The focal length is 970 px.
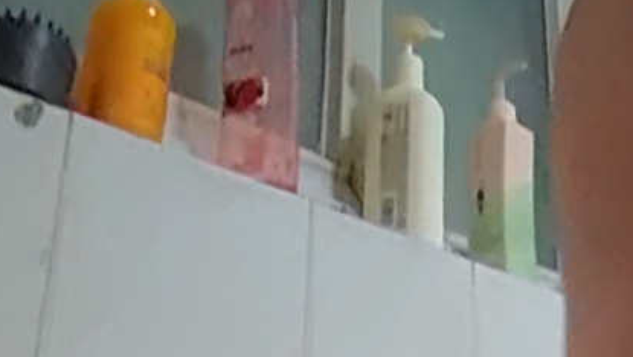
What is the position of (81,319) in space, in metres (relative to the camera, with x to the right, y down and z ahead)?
(-0.134, 0.080, 0.558)

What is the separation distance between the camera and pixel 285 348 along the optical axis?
2.204 feet

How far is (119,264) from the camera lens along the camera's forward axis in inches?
23.19

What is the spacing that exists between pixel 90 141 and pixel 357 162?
0.38 metres

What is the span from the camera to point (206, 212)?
0.66 metres

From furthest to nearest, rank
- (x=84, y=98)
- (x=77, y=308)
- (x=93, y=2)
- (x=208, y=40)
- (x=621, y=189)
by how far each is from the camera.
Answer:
(x=208, y=40) > (x=93, y=2) > (x=84, y=98) > (x=77, y=308) > (x=621, y=189)

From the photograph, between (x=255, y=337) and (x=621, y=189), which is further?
(x=255, y=337)

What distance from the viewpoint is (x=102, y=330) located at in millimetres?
571

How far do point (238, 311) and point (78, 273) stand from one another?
13.2 cm

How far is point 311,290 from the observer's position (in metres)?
0.70

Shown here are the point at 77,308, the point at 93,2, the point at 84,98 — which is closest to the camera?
the point at 77,308

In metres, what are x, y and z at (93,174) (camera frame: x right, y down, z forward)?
(-0.133, -0.002, 0.587)

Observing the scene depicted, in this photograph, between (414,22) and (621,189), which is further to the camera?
(414,22)

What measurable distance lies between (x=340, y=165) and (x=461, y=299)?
0.17 m

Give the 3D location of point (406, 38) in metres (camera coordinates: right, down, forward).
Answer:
(0.089, -0.138, 0.954)

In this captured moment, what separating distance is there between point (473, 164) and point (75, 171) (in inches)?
20.89

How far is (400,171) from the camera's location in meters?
0.88

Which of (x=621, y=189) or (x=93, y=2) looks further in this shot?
(x=93, y=2)

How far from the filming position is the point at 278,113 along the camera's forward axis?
76.1cm

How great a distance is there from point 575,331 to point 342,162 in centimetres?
59.9

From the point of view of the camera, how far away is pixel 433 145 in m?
0.91

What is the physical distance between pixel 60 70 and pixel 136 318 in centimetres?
17.5

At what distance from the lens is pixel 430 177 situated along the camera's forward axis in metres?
0.89
